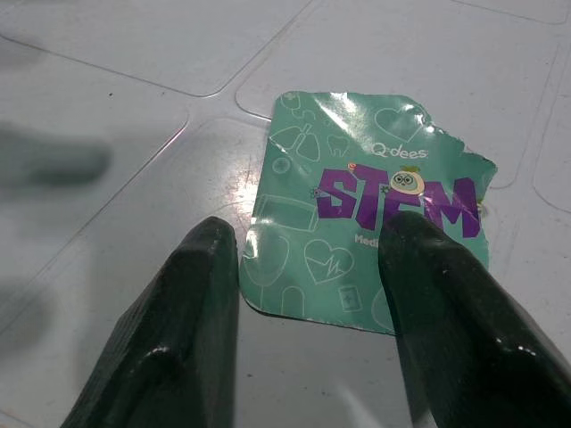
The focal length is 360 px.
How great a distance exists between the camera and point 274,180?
0.377 feet

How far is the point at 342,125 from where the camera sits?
0.416 feet

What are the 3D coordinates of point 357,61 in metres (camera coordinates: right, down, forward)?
(0.031, -0.065, 0.156)

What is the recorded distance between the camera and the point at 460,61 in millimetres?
158

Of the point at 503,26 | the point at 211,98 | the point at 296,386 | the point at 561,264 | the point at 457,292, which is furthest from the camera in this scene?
the point at 503,26

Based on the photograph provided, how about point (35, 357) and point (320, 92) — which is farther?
point (320, 92)

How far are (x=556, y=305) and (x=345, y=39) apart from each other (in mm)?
131

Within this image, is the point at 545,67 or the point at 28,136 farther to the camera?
the point at 545,67

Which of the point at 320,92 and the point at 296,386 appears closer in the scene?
the point at 296,386

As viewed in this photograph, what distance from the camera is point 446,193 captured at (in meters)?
0.112

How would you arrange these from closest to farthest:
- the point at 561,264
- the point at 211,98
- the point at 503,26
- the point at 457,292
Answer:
the point at 457,292, the point at 561,264, the point at 211,98, the point at 503,26

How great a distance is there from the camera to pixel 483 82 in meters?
0.152

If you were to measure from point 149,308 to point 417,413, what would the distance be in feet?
0.219

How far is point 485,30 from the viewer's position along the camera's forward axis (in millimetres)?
171

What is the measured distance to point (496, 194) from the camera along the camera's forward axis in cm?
12.2

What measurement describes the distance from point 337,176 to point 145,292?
0.226 ft

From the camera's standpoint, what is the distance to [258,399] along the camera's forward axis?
8.7cm

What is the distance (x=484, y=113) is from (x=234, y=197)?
0.105 m

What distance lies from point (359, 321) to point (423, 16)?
0.505 feet

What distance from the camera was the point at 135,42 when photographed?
0.158 metres

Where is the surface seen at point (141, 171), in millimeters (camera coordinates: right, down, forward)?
(-49, -13, 123)

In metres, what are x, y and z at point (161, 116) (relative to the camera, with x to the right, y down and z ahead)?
(-0.047, -0.036, 0.136)

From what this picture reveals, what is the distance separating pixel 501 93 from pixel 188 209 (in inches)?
5.31
